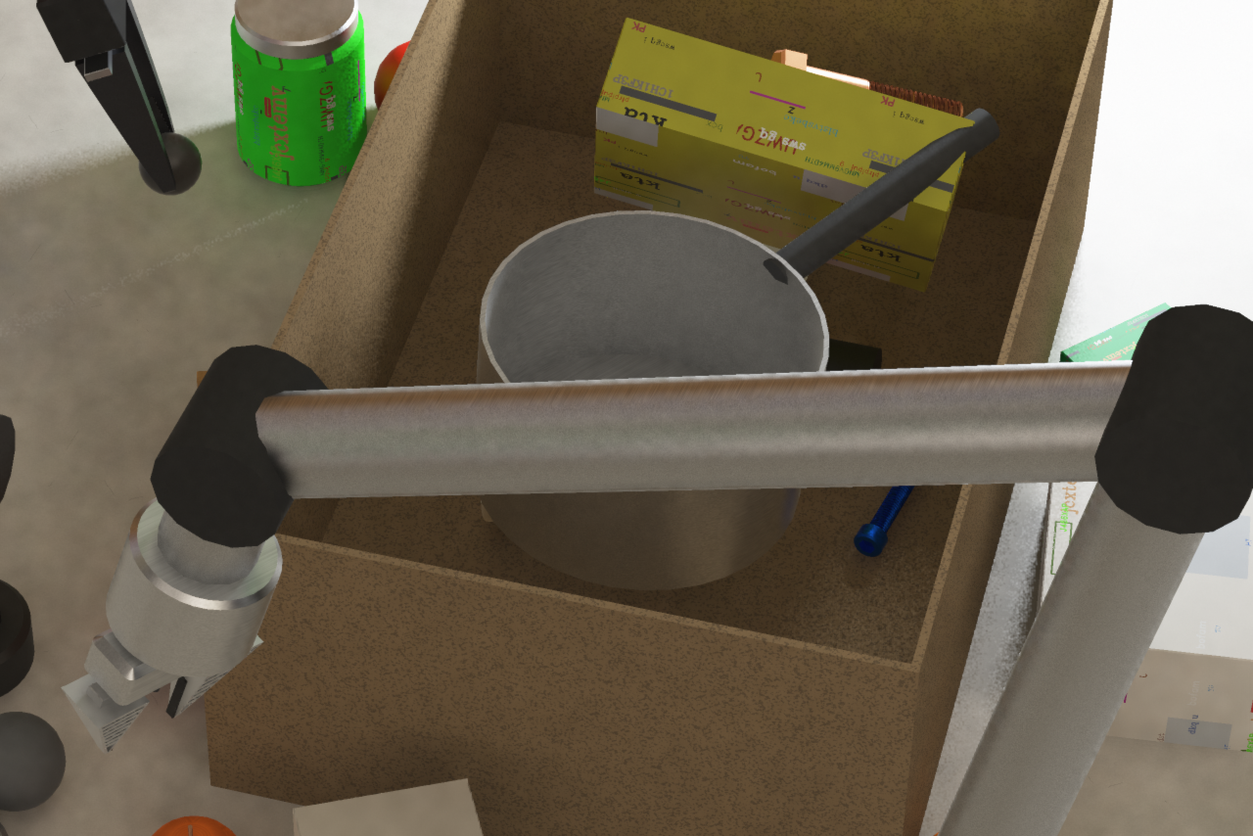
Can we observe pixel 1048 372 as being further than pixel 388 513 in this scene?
No

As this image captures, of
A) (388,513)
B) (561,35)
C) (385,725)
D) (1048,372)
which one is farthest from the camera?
(561,35)

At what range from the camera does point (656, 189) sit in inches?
105.89

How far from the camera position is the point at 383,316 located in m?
2.67

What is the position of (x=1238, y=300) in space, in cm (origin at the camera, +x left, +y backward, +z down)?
(-39.4, -279.4, -7.6)

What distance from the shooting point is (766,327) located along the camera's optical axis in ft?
8.40

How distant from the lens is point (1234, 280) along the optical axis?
2.81m

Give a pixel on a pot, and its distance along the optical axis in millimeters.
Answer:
(672, 325), 2599 millimeters

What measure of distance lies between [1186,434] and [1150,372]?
36mm

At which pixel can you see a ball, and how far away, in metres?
(28, 761), 2.440 metres

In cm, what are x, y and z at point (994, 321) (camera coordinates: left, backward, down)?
(-23.4, -277.1, -6.2)

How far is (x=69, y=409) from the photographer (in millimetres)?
2704

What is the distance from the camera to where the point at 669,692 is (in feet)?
7.66

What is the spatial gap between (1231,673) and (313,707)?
52.3cm

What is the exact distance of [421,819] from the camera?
2354 millimetres

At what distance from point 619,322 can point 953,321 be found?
27.4 cm

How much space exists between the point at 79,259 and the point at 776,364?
50.4 cm

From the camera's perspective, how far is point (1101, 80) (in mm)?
2734
